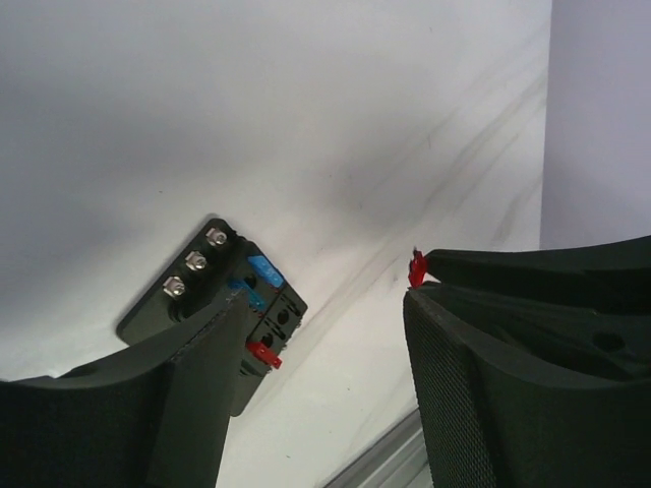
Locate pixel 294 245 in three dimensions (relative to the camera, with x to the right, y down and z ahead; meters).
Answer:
(-0.019, 0.000, 0.238)

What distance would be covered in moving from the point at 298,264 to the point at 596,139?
0.544 meters

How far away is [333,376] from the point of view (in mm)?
277

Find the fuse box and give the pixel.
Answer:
(209, 295)

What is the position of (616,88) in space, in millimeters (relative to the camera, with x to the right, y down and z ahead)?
(399, -215, 539)

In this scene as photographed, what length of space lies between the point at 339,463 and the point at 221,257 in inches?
7.61

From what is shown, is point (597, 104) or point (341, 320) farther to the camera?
point (597, 104)

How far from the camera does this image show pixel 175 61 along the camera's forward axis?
0.575 feet

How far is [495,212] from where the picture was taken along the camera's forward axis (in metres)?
0.469

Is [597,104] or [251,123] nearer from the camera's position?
[251,123]

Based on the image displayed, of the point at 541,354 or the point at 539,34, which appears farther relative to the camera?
the point at 539,34

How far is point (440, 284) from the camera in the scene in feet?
0.657

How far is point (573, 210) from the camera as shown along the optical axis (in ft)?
1.989

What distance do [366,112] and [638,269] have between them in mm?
183

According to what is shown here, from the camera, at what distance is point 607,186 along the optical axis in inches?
22.44

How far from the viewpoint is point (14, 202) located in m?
0.139

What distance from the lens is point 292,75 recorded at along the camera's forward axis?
22.4 cm

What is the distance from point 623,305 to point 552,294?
0.085 ft
